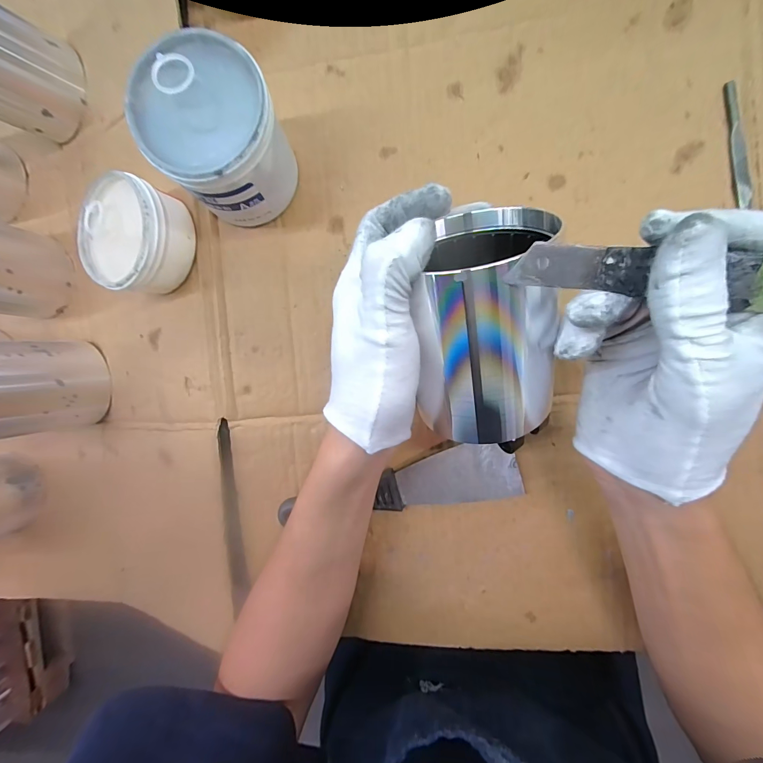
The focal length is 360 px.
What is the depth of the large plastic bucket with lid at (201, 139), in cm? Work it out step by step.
Edges: (177, 30), (254, 227)
Real span: about 14.8 cm
Apparent span = sqrt((254 - 177)^2 + (227 - 30)^2) = 212 px
Depth = focal length * real span / apparent span = 360 * 14.8 / 212 = 25.1 cm
